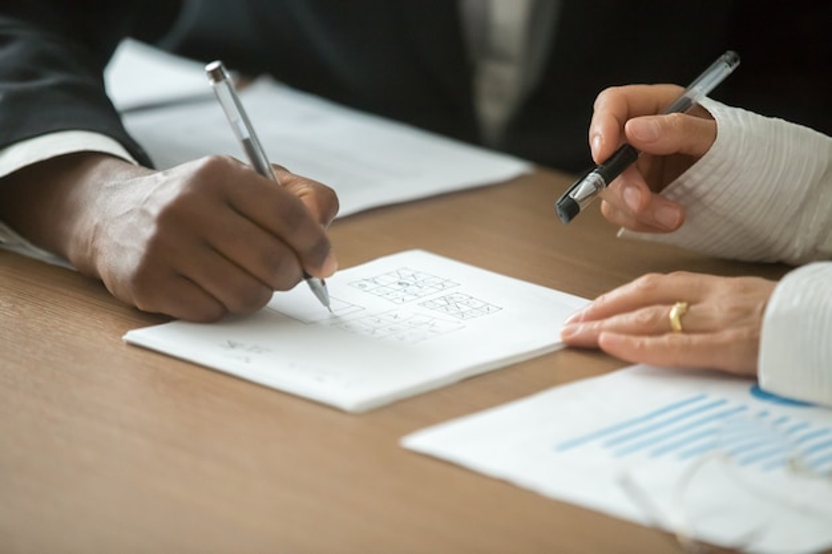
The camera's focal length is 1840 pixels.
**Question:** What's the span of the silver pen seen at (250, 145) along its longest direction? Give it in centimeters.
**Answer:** 13.5

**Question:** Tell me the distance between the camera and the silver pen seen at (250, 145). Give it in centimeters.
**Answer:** 91.4

